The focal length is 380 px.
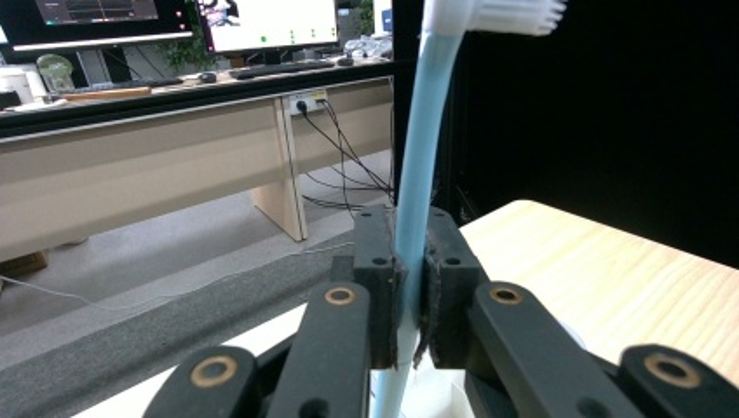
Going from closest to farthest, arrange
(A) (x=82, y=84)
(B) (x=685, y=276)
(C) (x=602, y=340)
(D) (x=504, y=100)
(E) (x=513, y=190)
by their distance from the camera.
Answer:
1. (C) (x=602, y=340)
2. (B) (x=685, y=276)
3. (D) (x=504, y=100)
4. (E) (x=513, y=190)
5. (A) (x=82, y=84)

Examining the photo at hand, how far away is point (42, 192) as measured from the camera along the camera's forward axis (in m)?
1.231

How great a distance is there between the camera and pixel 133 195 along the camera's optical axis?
4.548ft

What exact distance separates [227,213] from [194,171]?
803mm

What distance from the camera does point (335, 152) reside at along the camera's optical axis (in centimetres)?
179.8

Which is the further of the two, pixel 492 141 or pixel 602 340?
pixel 492 141

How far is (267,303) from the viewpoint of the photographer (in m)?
1.497

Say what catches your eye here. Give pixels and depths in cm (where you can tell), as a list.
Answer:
- white bristles [515, 16]
- toothbrush handle [415, 190]: 8.3 cm

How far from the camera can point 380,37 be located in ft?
6.602

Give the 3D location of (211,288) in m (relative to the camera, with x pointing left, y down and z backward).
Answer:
(0.671, 0.335, -1.605)

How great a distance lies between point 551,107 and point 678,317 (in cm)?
86.1

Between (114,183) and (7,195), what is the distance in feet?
0.924

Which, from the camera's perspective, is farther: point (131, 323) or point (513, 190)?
point (131, 323)

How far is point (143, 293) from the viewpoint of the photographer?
1.598 meters

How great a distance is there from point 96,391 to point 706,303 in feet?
4.954

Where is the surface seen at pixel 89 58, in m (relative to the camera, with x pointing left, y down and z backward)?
(1.282, -0.694, -1.720)

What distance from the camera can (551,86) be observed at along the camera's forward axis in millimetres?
1075

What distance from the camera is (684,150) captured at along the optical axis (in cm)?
84.3
